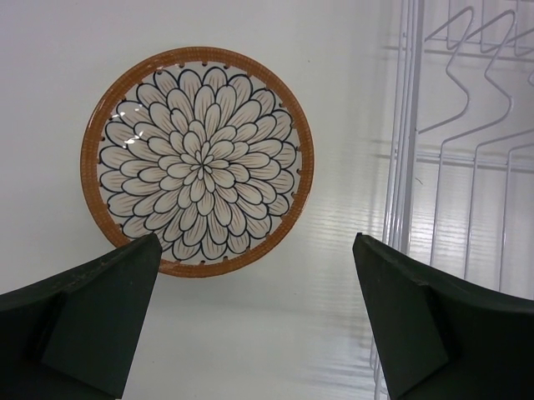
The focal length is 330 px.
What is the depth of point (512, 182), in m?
0.306
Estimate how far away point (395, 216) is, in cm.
30.7
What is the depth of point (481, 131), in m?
0.311
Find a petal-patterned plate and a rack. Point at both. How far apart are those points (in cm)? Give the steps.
Petal-patterned plate: pixel (197, 149), depth ≈ 31.2 cm
Rack: pixel (462, 139), depth ≈ 31.1 cm
Difference in the image plane ≈ 25.5 cm
Depth difference = 31.2 - 31.1 = 0.1 cm
Total distance = √(difference in the image plane² + depth difference²) = √(25.5² + 0.1²) = 25.5 cm
